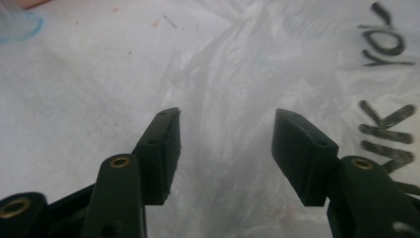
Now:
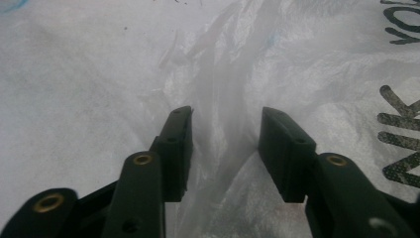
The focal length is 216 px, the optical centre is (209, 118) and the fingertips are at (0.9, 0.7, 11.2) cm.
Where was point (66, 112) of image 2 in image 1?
[79, 131]
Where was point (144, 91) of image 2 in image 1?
[148, 110]
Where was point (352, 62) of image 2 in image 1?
[335, 79]
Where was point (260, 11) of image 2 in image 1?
[251, 34]
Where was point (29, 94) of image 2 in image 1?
[44, 115]
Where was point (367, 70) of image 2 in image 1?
[347, 86]
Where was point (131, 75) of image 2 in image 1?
[136, 96]
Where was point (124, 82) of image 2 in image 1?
[130, 103]
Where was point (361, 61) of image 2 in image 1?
[342, 78]
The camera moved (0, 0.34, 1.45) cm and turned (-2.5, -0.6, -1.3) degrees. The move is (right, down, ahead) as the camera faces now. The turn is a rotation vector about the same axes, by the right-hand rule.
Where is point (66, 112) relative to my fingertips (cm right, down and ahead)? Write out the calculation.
Same point in image 1: (79, 131)
Lens distortion: small
Without the rotation = (79, 131) rotated by (2.5, 0.6, 1.3) degrees = (82, 119)
Parallax in x = 82 - 66 = 16 px
Pixels from centre = 82 - 209 = -127 px
Depth = (focal length * move right - pixels from centre * move ahead) / parallax = (216 * 0 - (-127) * 1.45) / 16 = (0 - (-184.15)) / 16 = 184.15 / 16 = 11.5 cm
Right of the camera = (x - centre x) * depth / focal length = (66 - 209) * 11.5 / 216 = -7.6 cm
Down from the camera = (y - centre y) * depth / focal length = (112 - 118) * 11.5 / 216 = -0.3 cm
From the fingertips = (right, down, depth) - fingertips = (-7.6, -0.3, 11.5) - (0.9, 0.7, 11.2) = (-8.5, -1.0, 0.3) cm
Between the fingers? no
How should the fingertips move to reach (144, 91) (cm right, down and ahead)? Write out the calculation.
Same point in image 1: (148, 110)
Lens distortion: small
Without the rotation = (148, 110) rotated by (2.5, 0.6, 1.3) degrees = (151, 99)
Parallax in y = 99 - 91 = 8 px, too small to triangulate
Depth: about 12.4 cm
Right of the camera = (x - centre x) * depth / focal length = (144 - 209) * 12.4 / 216 = -3.7 cm
Down from the camera = (y - centre y) * depth / focal length = (91 - 118) * 12.4 / 216 = -1.6 cm
From the fingertips = (right, down, depth) - fingertips = (-3.7, -1.6, 12.4) - (0.9, 0.7, 11.2) = (-4.6, -2.3, 1.2) cm
Between the fingers? no
